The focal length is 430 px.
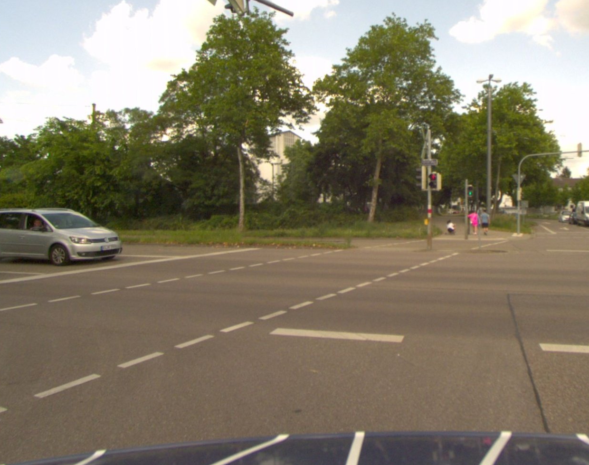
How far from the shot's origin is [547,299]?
7.07m

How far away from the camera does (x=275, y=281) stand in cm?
1007

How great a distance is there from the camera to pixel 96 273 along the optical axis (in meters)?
12.6

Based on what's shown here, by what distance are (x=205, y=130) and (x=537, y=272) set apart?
28.4 meters

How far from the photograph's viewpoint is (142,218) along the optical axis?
129 ft

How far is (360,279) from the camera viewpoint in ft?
32.8

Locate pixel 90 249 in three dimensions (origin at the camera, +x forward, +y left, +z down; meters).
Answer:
(13.20, 5.54, 0.43)

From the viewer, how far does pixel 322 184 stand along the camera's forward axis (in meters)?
40.6

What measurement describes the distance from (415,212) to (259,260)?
2858cm

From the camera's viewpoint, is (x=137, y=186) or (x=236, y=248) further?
(x=137, y=186)

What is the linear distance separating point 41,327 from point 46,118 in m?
32.4

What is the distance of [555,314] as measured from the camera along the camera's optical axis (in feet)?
20.1

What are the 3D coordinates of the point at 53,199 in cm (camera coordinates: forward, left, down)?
(3550, 1749, -253)

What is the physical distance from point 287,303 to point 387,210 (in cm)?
3181

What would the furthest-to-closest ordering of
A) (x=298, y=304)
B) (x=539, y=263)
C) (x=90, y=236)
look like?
1. (x=90, y=236)
2. (x=539, y=263)
3. (x=298, y=304)

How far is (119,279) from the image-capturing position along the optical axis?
440 inches

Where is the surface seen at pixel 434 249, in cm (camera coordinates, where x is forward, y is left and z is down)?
(1699, -581, 68)

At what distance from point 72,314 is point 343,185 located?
30.0 m

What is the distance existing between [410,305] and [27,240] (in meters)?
11.5

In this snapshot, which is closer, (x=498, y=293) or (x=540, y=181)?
(x=498, y=293)

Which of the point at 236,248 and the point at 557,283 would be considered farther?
the point at 236,248

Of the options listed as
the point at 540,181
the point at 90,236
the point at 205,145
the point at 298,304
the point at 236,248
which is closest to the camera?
the point at 298,304

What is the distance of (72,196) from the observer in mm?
34375
